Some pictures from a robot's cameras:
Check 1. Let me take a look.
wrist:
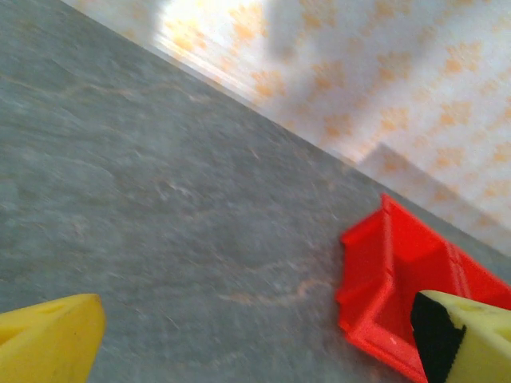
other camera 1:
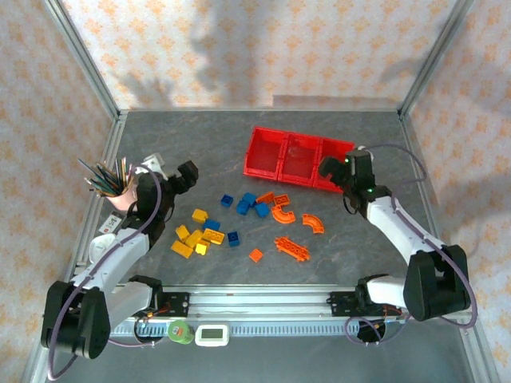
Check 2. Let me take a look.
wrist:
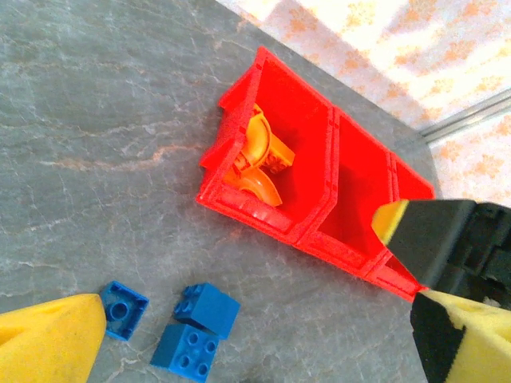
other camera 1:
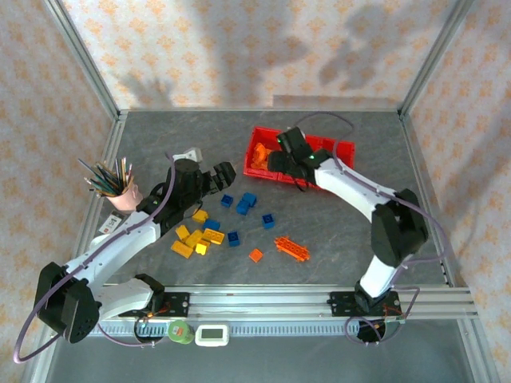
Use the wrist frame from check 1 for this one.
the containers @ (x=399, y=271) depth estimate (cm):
44
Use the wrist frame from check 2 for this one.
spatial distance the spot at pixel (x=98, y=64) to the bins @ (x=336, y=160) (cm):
26
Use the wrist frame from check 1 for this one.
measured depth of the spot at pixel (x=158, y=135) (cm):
36
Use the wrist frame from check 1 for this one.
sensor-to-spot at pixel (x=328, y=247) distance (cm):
40
